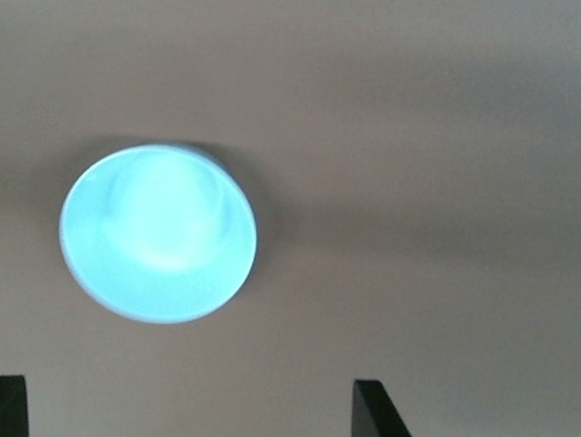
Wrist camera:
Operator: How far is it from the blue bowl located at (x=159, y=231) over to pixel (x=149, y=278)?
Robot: 3.3 cm.
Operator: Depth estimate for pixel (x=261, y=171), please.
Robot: 36.4 cm.
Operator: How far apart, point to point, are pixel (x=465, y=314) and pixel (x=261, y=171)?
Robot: 18.4 cm.
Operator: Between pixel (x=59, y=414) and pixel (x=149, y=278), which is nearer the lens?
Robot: Pixel (x=149, y=278).
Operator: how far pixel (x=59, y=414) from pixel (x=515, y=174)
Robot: 39.1 cm.
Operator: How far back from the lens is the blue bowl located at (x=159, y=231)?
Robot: 37.6 cm.
